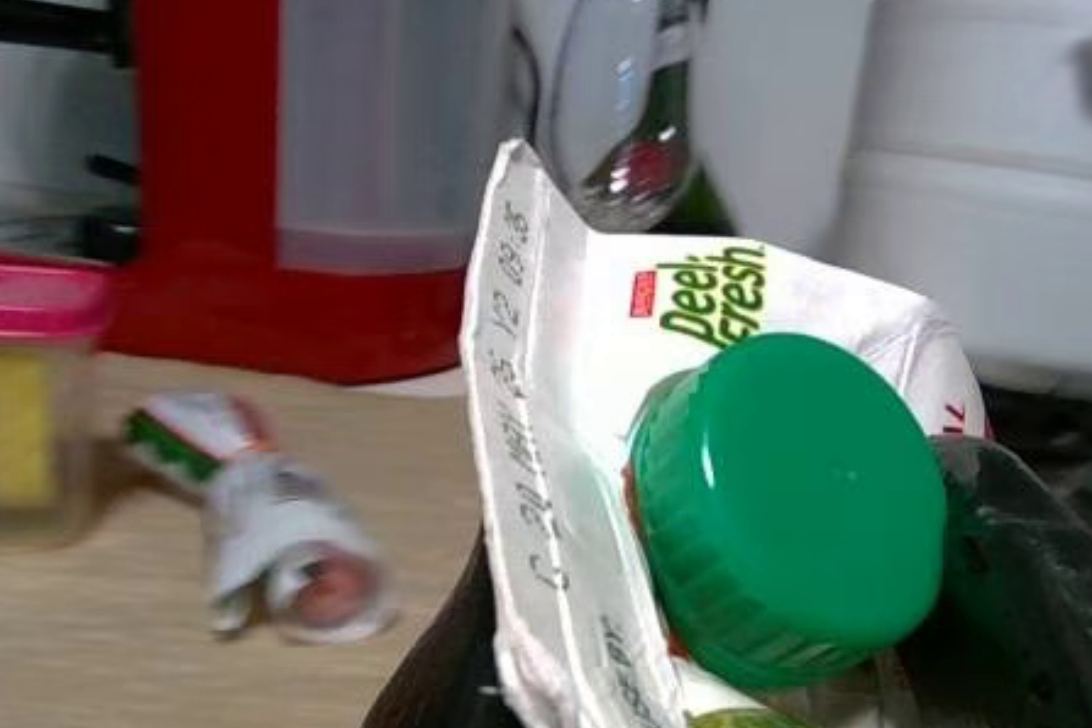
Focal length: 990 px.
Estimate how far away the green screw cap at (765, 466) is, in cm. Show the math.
Actual size ≈ 2.6 cm
Opposite edges: (711, 357), (863, 660)
Apparent size = √((863 - 711)² + (660 - 357)²) = 339 px
Depth = focal length × actual size / apparent size = 990 × 2.6 / 339 = 7.6 cm
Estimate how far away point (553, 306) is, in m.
0.098
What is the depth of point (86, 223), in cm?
46.9
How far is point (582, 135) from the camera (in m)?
0.575
